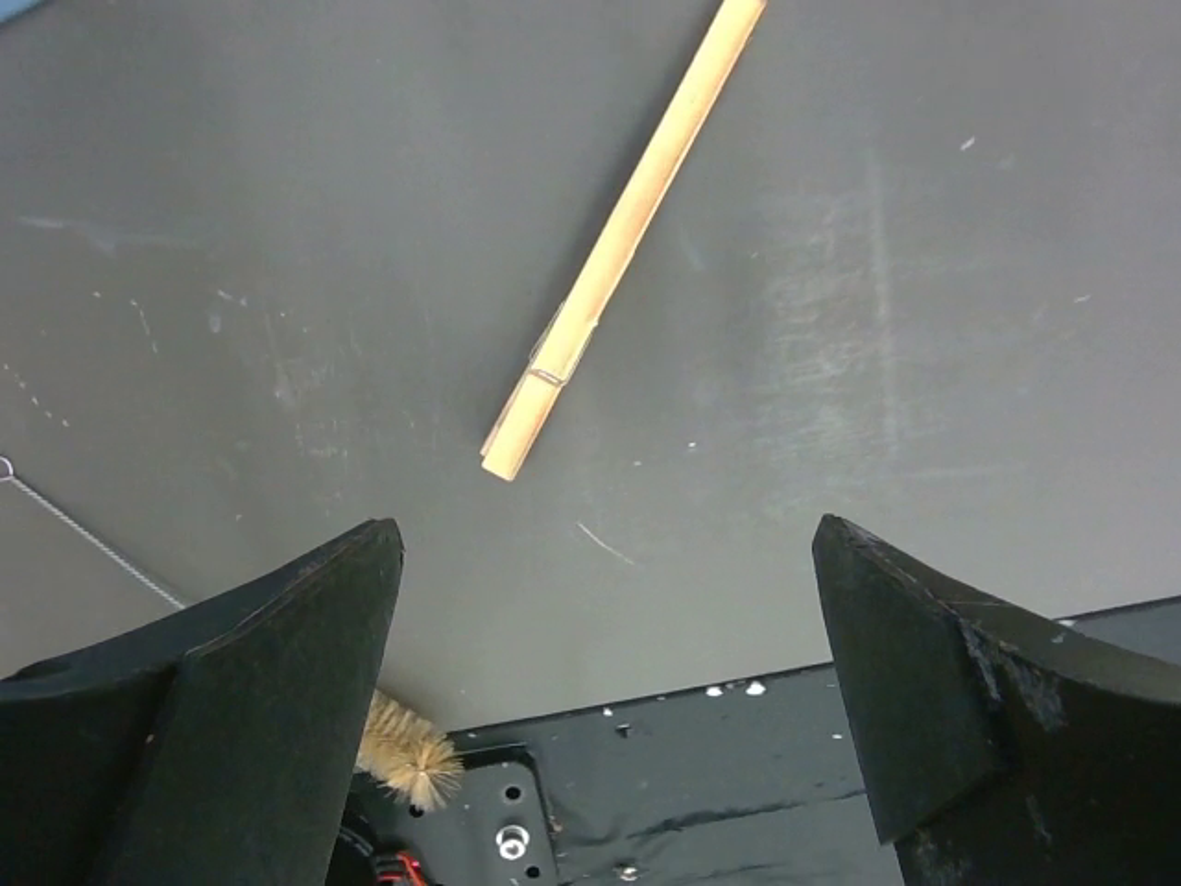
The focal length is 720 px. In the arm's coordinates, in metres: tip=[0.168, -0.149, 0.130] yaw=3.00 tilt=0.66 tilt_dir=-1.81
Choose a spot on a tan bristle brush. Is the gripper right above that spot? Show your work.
Tan bristle brush: pixel (412, 757)
Where the gripper would land: (583, 427)
Gap right in the picture ≈ -0.070 m
Gap up in the picture ≈ -0.133 m
Picture right, in the arm's axes = (cos(yaw), sin(yaw)) = (cos(3.00), sin(3.00)) = (-0.990, 0.141)
Picture up, in the arm's axes = (-sin(yaw), cos(yaw)) = (-0.141, -0.990)
Move = gap right · picture right + gap up · picture up = -0.070 · (-0.990, 0.141) + (-0.133) · (-0.141, -0.990) = (0.088, 0.122) m
New position = tip + move = (0.168, -0.149) + (0.088, 0.122) = (0.256, -0.027) m
Length of the move = √(0.088² + 0.122²) = 0.150 m
Lined up (within 0.02 m)? 0.150 ≥ 0.02, so no
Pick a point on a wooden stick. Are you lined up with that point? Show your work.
Wooden stick: pixel (560, 349)
Where the gripper would land: (583, 427)
Gap right in the picture ≈ -0.008 m
Gap up in the picture ≈ 0.029 m
Picture right, in the arm's axes = (cos(yaw), sin(yaw)) = (cos(3.00), sin(3.00)) = (-0.990, 0.141)
Picture up, in the arm's axes = (-sin(yaw), cos(yaw)) = (-0.141, -0.990)
Move = gap right · picture right + gap up · picture up = -0.008 · (-0.990, 0.141) + 0.029 · (-0.141, -0.990) = (0.004, -0.030) m
New position = tip + move = (0.168, -0.149) + (0.004, -0.030) = (0.172, -0.179) m
Length of the move = √(0.004² + (-0.030)²) = 0.030 m
Lined up (within 0.02 m)? 0.030 ≥ 0.02, so no
